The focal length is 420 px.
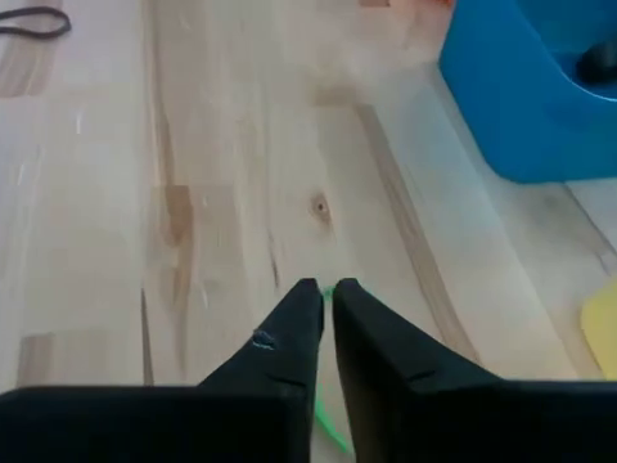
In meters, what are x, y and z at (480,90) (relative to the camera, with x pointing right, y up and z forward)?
(0.093, 0.077, 0.230)

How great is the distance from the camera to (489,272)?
200 millimetres

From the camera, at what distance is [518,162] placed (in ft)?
0.715

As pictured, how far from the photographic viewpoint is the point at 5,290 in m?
0.158

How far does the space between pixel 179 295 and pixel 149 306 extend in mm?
12

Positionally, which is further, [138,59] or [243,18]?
[243,18]

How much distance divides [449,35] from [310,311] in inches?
9.12

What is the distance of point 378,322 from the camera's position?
80 mm

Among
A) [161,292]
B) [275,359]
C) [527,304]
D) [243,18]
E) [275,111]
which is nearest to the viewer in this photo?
[275,359]

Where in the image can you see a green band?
(333, 405)

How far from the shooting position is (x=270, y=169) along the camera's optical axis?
0.209 meters

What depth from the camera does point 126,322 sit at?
0.525 ft

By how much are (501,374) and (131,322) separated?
151mm

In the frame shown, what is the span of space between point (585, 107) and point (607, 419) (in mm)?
181

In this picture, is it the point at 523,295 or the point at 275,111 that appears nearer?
the point at 523,295

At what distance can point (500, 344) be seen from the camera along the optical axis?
0.182 m

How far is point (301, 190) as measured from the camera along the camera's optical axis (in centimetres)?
20.6

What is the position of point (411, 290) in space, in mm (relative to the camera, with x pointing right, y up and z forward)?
(46, -26, 188)
